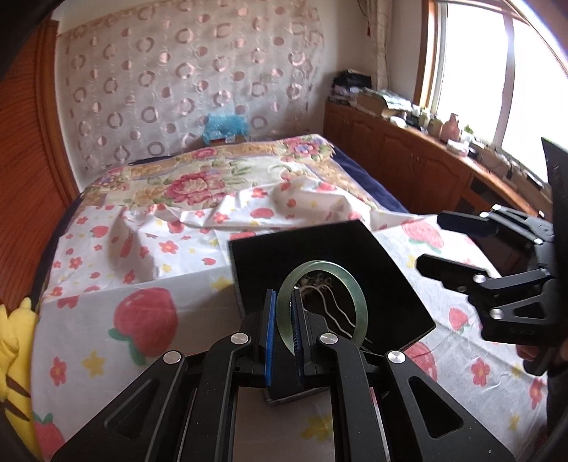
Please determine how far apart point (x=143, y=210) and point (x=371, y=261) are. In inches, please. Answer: The distance is about 31.2 in.
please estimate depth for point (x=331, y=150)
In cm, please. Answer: Maybe 116.5 cm.
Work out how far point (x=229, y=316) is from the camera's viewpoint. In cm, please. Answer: Estimated at 18.6 cm.
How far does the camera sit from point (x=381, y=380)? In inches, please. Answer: I'd say 2.4 in.
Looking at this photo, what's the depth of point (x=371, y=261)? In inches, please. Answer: Somewhere near 7.5 in.
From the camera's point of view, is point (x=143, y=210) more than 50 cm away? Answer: Yes.
